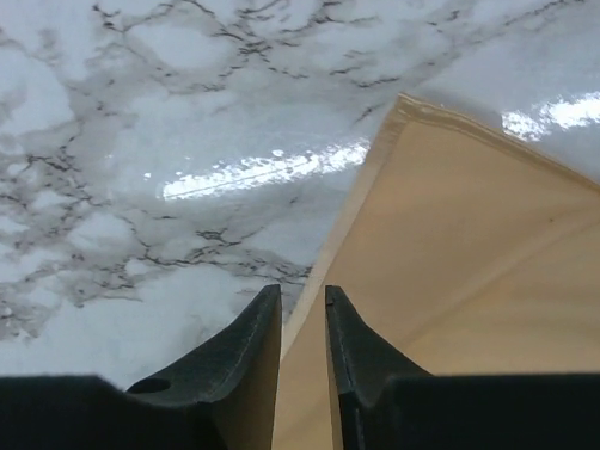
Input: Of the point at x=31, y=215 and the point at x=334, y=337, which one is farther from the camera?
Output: the point at x=31, y=215
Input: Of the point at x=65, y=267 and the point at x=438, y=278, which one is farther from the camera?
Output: the point at x=65, y=267
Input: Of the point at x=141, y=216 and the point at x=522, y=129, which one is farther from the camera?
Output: the point at x=141, y=216
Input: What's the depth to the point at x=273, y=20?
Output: 207 mm
